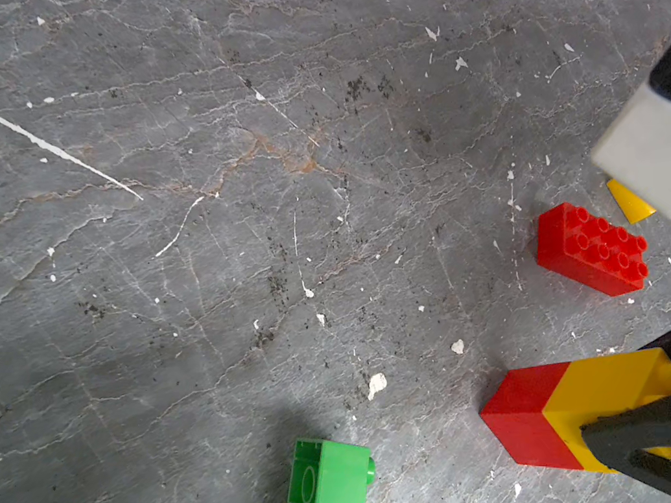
Query: How far from the camera would you say the wider red studded brick @ [588, 249] is? Round it. Don't use digits.
Result: twenty-five centimetres
Query: How far does the wider red studded brick @ [588, 249] extend at its longest? Round it. Don't use digits.
Result: seven centimetres
